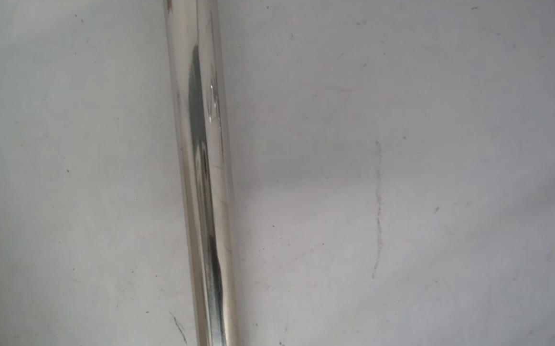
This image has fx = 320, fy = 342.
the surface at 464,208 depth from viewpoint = 0.163 m.
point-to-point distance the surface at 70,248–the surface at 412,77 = 0.182 m.
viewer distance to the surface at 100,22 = 0.149 m.
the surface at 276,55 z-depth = 0.156 m.
